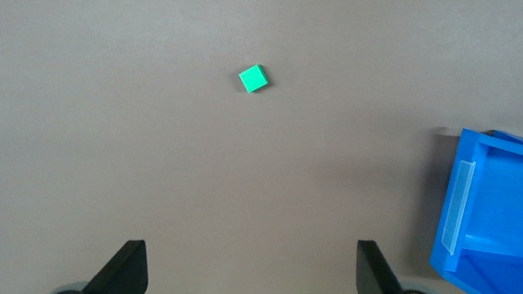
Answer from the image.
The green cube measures 4.2 cm across.
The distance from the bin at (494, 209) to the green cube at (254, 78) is 48.0 cm.
